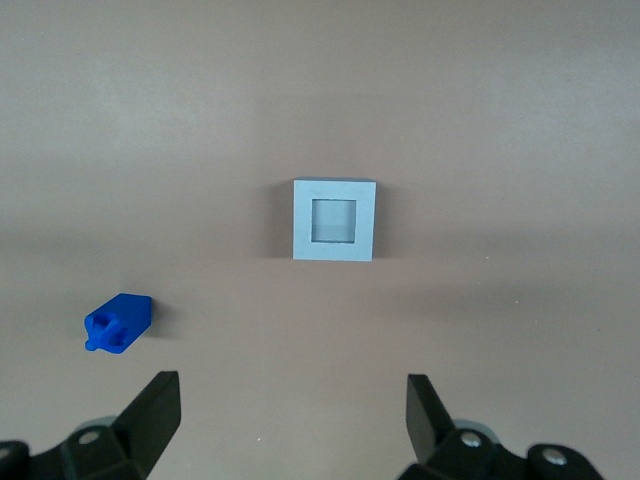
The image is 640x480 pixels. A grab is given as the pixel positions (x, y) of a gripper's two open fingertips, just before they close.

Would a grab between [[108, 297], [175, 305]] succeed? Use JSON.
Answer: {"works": false, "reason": "misses"}

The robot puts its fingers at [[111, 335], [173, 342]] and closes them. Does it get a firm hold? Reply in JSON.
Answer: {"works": false, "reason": "finger_hits_object"}

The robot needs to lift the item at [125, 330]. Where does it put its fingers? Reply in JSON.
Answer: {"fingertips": [[75, 319], [146, 334]]}

